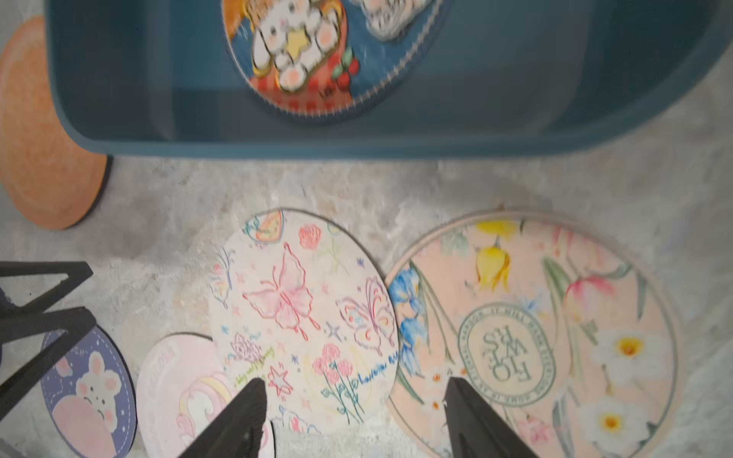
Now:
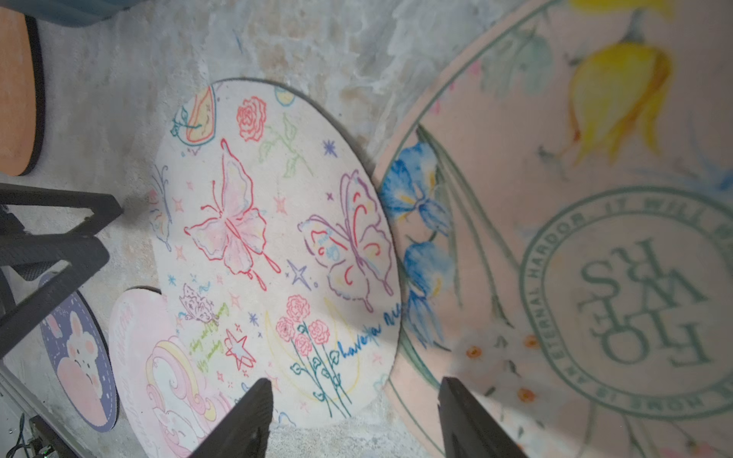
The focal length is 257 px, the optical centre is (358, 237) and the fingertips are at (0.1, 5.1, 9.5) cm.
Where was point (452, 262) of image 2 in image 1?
[426, 330]
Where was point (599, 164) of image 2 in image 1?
[488, 292]
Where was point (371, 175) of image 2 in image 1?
[383, 280]
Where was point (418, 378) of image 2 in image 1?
[407, 394]
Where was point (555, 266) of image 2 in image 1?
[472, 335]
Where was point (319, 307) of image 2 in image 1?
[346, 352]
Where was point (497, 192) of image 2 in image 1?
[447, 298]
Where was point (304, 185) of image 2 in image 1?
[342, 280]
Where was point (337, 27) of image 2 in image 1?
[368, 201]
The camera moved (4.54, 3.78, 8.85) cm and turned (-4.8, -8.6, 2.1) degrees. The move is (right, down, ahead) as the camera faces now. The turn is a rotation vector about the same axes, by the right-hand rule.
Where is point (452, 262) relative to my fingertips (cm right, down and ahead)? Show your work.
Match in image 1: (426, 330)
Lens distortion: small, but non-square pixels can throw off triangulation
Depth by eye ≈ 9.9 cm
Right of the camera = (x − centre x) × depth ÷ focal length = (452 − 358) × 9.9 ÷ 257 = 3.6 cm
Down from the camera = (y − centre y) × depth ÷ focal length = (262 − 237) × 9.9 ÷ 257 = 1.0 cm
From the fingertips = (right, down, depth) − fingertips = (3.6, 1.0, 9.9) − (0.1, 5.1, 9.5) = (3.5, -4.1, 0.4) cm
Between the fingers? no
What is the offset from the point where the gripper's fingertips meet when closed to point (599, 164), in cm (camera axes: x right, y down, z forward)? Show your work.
Match in image 1: (488, 292)
Lens distortion: small, but non-square pixels can throw off triangulation
Depth by eye ≈ 7.6 cm
Right of the camera ≈ 7.2 cm
Down from the camera ≈ -2.0 cm
From the fingertips = (right, down, depth) − fingertips = (7.2, -2.0, 7.6) − (0.1, 5.1, 9.5) = (7.1, -7.1, -1.9) cm
Between the fingers? no
